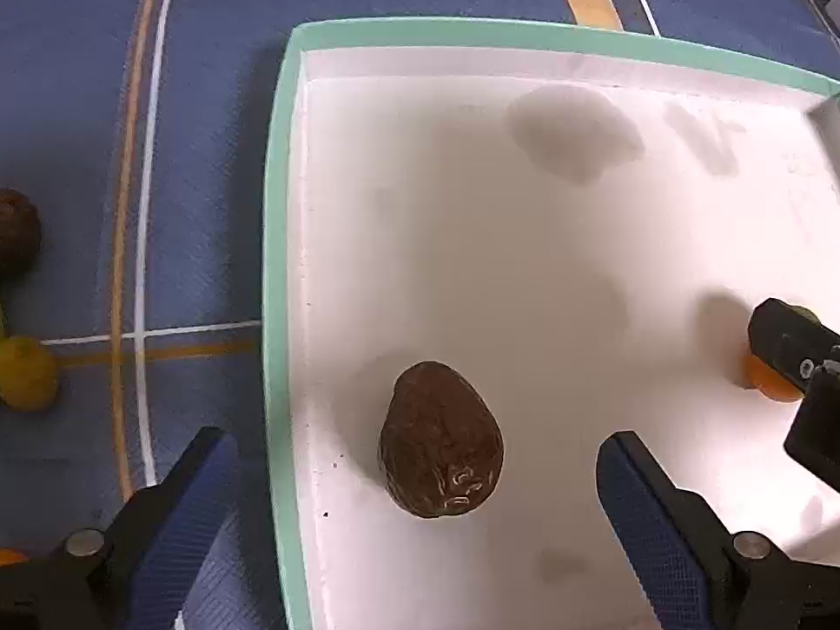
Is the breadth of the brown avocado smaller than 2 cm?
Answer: No.
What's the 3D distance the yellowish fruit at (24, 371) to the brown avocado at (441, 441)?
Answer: 13.5 cm.
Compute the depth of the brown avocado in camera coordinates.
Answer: 13.4 cm.
